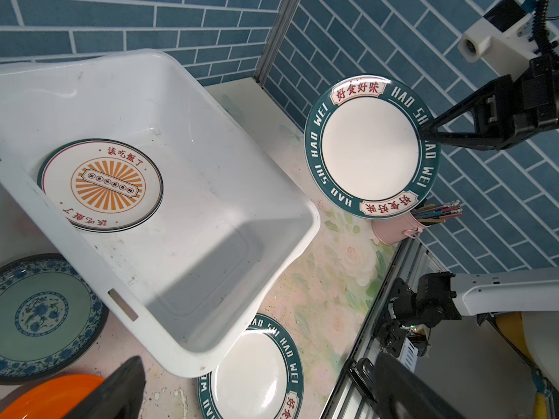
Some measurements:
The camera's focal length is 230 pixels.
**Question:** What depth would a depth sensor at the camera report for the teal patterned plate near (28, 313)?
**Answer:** 27 centimeters

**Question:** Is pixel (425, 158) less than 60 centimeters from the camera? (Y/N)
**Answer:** Y

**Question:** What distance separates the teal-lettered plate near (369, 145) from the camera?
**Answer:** 32 centimeters

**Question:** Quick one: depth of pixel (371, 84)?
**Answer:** 32 centimeters

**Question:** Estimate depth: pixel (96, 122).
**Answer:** 40 centimeters

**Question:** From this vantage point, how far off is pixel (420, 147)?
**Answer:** 32 centimeters

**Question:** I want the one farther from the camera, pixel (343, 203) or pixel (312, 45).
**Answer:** pixel (312, 45)

